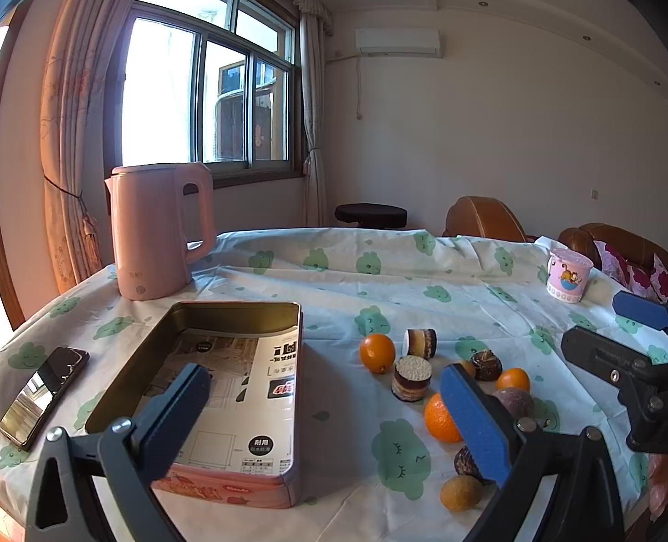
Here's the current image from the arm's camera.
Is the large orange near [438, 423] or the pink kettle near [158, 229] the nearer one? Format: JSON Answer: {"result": "large orange"}
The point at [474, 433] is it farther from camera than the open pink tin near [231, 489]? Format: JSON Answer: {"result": false}
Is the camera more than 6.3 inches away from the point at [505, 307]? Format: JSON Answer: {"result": true}
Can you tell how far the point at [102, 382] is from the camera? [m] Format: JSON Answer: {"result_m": 0.197}
